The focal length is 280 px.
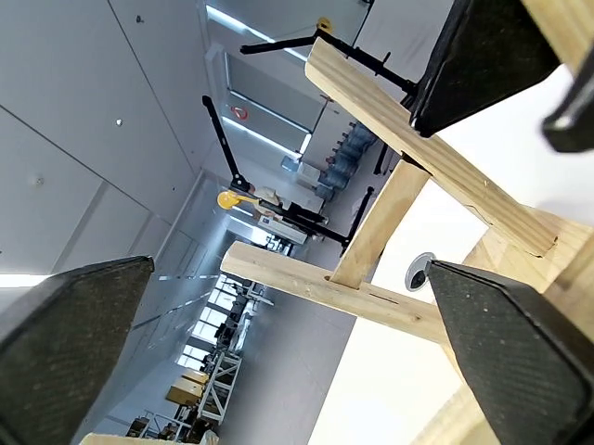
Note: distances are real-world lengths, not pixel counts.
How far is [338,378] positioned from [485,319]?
376 mm

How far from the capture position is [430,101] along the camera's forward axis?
0.099 metres

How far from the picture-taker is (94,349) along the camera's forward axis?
68 millimetres

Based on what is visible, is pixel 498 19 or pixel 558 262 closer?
pixel 498 19

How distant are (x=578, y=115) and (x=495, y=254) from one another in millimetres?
200

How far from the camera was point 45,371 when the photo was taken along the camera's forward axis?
0.053 metres

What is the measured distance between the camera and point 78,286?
0.064m

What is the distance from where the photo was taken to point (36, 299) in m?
0.057

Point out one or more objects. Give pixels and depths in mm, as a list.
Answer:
- crossbar [371,233]: 189 mm

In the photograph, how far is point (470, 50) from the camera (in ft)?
0.302

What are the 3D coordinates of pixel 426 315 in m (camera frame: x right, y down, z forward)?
(0.093, 0.052, 0.203)

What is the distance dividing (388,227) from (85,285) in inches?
6.58

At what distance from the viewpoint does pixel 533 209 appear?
22.1 centimetres

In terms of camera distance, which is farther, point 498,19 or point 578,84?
point 498,19

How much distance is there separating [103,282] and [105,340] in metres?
0.015

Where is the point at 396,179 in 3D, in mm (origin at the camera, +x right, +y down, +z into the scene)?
(65, -41, 182)

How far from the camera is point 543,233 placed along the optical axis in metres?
0.197

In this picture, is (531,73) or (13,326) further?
(531,73)
